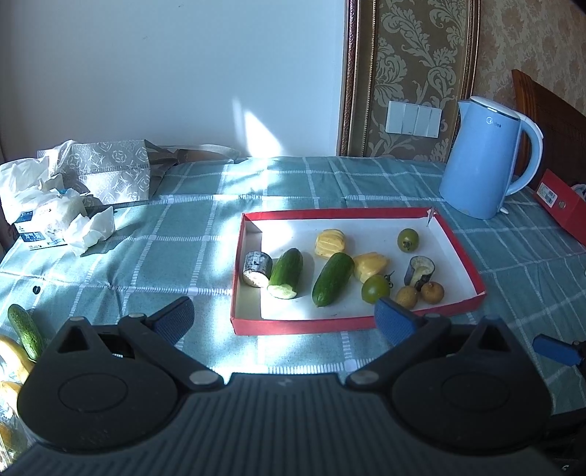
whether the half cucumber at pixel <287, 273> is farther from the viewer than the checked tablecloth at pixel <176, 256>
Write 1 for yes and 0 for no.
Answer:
0
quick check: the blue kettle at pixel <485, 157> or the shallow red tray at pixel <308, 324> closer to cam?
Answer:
Looks like the shallow red tray.
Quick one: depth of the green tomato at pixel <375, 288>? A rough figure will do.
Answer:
The green tomato at pixel <375, 288> sits about 30 cm away.
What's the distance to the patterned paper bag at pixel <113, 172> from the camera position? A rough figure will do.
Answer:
Maybe 44 cm.
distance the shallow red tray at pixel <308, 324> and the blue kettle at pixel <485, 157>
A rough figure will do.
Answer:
Roughly 45 cm.
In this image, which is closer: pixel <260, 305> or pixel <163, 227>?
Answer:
It looks like pixel <260, 305> is nearer.
